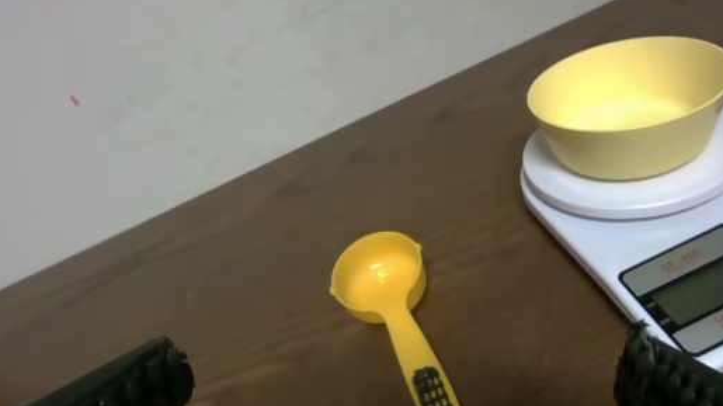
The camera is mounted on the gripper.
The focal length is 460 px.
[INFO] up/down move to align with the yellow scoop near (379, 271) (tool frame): down 11.3 cm
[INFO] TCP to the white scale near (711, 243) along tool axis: 14.0 cm
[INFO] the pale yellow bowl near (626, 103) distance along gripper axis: 24.7 cm
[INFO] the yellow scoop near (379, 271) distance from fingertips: 22.8 cm
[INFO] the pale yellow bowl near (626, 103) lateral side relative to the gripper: right
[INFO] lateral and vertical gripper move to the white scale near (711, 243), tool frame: right 16.6 cm, then down 5.5 cm
